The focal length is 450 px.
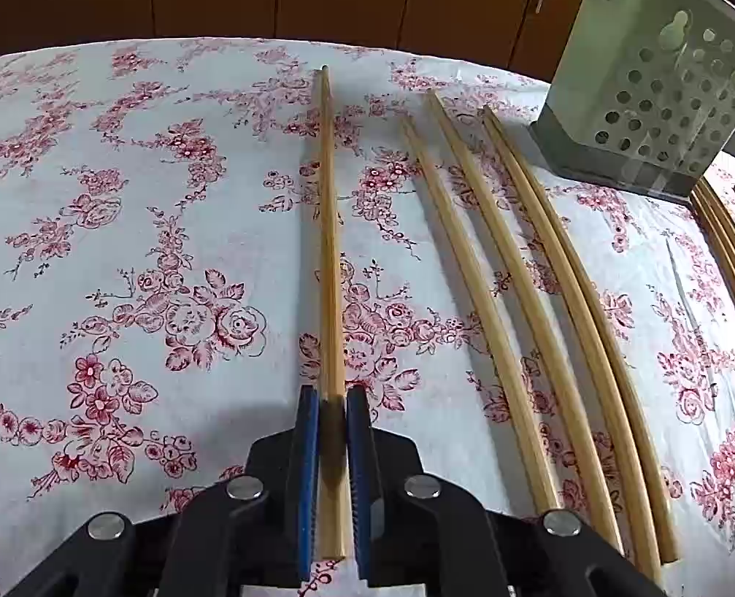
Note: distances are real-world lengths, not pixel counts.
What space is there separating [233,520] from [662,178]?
298 millimetres

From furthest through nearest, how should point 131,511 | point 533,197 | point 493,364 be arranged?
point 533,197 > point 493,364 > point 131,511

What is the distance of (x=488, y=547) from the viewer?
0.064m

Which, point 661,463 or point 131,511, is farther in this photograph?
point 661,463

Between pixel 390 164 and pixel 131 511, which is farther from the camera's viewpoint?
pixel 390 164

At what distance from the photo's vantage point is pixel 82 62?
24.1 centimetres

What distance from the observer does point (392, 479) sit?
0.086 metres

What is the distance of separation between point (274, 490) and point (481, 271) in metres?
0.124

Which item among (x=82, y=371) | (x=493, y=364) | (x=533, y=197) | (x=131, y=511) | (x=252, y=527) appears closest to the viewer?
(x=252, y=527)

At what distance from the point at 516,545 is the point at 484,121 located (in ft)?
0.789

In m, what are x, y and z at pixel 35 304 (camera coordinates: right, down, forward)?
(-0.117, 0.003, 0.128)

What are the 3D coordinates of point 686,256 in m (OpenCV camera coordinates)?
(0.190, -0.023, 0.217)

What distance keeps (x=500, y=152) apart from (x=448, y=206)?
0.073 metres

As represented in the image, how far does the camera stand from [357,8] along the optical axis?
1.109 meters

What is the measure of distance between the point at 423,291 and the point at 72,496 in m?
0.134

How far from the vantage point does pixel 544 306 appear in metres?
0.171

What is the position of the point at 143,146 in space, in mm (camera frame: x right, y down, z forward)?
(-108, -74, 190)

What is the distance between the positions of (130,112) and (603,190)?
0.278 meters

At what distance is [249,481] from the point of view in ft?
0.260

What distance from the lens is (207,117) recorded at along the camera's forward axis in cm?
21.2

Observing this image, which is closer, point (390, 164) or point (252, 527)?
point (252, 527)

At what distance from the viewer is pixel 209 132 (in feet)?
0.669

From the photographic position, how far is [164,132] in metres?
0.199
